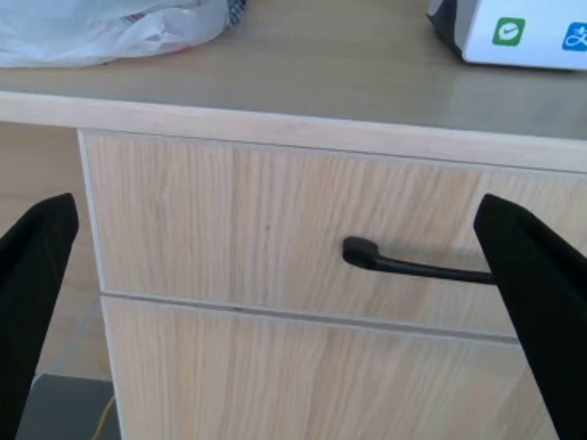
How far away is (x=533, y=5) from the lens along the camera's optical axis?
0.340m

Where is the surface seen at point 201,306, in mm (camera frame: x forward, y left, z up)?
(380, 69, -64)

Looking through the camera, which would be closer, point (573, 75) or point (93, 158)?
point (93, 158)

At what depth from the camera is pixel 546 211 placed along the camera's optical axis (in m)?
0.320

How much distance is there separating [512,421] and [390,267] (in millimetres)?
219

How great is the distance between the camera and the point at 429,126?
0.287m

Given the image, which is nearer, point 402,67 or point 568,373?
point 568,373

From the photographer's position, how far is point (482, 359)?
1.328 ft

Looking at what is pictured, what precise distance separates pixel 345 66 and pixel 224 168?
10.3 cm

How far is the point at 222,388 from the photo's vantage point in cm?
43.1

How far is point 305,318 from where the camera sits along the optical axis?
384mm

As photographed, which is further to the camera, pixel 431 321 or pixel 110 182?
pixel 431 321

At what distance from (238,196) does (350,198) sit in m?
0.067

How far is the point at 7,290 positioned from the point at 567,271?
107 millimetres

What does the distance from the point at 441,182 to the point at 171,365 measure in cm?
25.5

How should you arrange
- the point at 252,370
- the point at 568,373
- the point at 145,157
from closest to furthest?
1. the point at 568,373
2. the point at 145,157
3. the point at 252,370

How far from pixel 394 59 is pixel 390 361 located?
0.723 ft

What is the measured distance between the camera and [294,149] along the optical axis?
0.967 feet

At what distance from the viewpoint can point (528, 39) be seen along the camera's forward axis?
351 millimetres

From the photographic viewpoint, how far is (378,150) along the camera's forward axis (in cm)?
29.4

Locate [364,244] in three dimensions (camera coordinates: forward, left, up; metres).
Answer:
(0.331, -0.042, -0.016)

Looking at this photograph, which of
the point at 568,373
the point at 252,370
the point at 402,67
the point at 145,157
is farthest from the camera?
the point at 252,370

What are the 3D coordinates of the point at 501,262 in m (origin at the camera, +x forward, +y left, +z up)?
(0.126, -0.048, -0.010)
